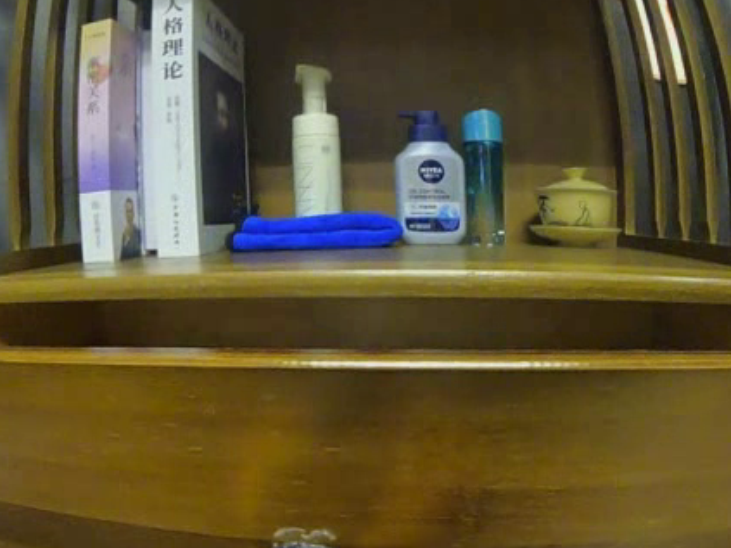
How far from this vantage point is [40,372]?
5.88 inches

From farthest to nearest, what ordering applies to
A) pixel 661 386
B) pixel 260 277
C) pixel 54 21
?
1. pixel 54 21
2. pixel 260 277
3. pixel 661 386

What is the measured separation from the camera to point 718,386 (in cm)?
14.3

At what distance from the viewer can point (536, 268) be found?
0.972 feet

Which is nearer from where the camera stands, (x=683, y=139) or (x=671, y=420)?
(x=671, y=420)

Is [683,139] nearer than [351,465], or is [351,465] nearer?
[351,465]

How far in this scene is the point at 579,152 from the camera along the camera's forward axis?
595 mm

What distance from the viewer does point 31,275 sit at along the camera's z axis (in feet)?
1.078

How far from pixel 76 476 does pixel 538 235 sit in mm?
537

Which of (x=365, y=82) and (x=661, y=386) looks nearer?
(x=661, y=386)

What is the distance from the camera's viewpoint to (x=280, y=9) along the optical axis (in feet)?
2.005

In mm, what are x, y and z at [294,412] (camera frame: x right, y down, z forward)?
(-19, 43, 148)

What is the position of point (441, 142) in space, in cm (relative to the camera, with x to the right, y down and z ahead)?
(7.1, -13.9, 50.5)

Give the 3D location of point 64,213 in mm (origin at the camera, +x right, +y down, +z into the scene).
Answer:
(-260, -71, 449)

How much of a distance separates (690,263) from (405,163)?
26.1cm

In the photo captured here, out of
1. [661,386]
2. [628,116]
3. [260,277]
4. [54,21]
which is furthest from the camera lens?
[628,116]

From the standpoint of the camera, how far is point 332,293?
0.278 m

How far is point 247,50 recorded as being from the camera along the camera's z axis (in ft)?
2.029

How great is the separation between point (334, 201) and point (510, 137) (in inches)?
9.02

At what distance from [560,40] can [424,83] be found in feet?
0.585

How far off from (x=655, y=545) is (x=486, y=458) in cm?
7.4

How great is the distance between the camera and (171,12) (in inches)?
15.98

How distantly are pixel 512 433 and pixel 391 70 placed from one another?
22.04 inches
